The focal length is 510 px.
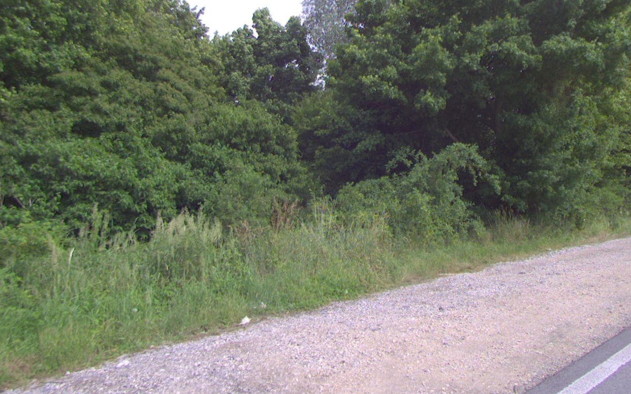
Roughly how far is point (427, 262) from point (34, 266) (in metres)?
6.26

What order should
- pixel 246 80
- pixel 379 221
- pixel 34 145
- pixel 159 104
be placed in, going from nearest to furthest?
pixel 34 145 < pixel 379 221 < pixel 159 104 < pixel 246 80

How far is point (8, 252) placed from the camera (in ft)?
19.1

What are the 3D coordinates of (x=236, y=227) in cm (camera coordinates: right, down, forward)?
(-119, 44, 771)

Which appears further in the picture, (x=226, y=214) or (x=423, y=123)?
(x=423, y=123)

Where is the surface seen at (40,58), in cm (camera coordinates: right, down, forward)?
(-599, -290, 1091)

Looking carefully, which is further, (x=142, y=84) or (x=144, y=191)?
(x=142, y=84)

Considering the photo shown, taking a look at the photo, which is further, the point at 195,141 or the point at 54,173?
the point at 195,141

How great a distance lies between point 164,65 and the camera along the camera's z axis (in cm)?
1215

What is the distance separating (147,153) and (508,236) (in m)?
8.89

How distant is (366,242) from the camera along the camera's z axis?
941 cm

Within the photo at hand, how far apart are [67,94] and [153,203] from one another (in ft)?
11.1

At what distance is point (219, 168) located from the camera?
1057 cm

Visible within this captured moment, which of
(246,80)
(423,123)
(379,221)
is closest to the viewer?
(379,221)

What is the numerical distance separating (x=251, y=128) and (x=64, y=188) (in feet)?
13.5

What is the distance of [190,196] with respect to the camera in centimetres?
997

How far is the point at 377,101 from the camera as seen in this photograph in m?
15.8

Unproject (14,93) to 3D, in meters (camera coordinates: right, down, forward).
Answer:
(-6.10, -2.01, 10.15)

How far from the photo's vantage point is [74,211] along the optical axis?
869 cm

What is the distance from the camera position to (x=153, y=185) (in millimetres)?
8911

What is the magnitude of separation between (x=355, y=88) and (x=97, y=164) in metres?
8.08

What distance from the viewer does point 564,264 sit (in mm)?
9447

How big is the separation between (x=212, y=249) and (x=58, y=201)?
10.7 ft
